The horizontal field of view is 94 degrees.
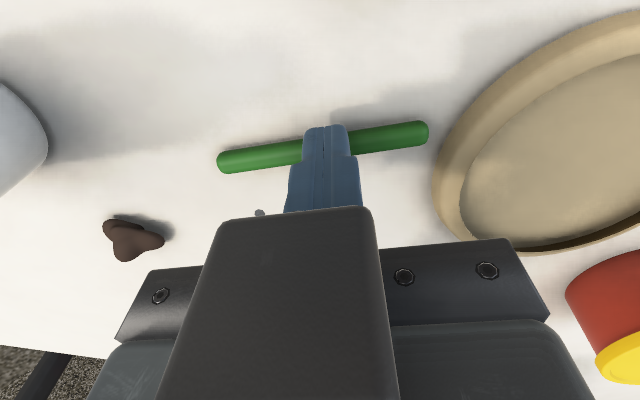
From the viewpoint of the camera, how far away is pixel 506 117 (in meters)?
0.143

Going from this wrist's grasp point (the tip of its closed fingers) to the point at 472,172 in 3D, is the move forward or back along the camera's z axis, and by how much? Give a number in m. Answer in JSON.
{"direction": "forward", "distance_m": 0.024}

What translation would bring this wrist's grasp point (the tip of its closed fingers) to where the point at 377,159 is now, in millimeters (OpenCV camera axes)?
(30, 2, 23)

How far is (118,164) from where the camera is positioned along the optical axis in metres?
0.183

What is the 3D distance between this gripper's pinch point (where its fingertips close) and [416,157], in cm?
5.7

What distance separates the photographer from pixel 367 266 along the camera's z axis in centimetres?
4.6

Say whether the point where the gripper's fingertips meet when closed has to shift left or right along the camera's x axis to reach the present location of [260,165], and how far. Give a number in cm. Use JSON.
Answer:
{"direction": "left", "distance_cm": 3.8}

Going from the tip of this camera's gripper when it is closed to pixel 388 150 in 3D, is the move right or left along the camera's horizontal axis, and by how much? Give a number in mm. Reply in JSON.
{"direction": "right", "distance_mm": 36}

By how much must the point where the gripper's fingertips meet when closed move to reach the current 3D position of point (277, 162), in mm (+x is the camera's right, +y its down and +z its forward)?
(-28, 6, 11)

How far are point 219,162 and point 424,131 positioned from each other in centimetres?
11.3

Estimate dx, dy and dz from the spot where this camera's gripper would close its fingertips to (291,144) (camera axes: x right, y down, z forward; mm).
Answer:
(-20, -4, 7)

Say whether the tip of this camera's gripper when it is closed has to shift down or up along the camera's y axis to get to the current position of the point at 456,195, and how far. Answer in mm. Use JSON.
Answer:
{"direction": "down", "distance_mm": 24}

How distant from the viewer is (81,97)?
15.5 cm

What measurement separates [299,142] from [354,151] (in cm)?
3.1

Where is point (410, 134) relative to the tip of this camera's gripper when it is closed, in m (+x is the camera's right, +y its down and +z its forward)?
(0.042, -0.007, -0.001)

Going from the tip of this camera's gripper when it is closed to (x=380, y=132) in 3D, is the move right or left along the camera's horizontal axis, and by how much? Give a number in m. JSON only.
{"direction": "right", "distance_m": 0.027}

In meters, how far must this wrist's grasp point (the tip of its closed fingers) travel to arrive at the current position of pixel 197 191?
0.098

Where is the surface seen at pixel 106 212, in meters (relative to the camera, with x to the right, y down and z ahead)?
(-0.152, 0.009, 0.211)

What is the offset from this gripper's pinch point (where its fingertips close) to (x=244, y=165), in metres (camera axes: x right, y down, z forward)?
(-0.047, 0.007, 0.012)
